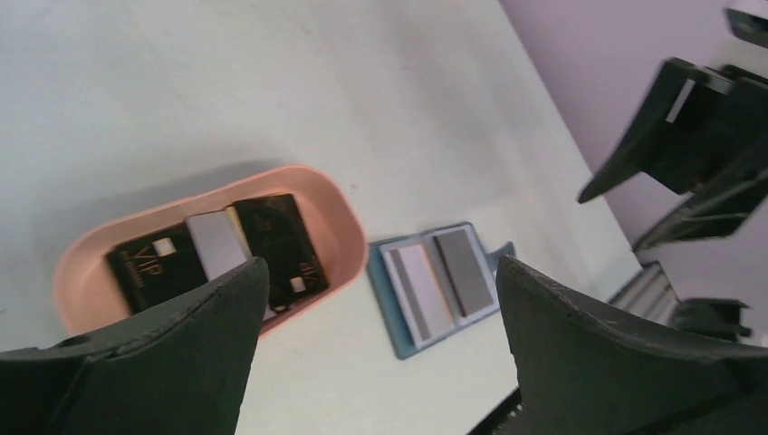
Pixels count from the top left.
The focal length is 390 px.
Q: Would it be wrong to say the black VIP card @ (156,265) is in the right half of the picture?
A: Yes
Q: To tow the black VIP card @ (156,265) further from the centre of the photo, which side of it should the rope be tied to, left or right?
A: Left
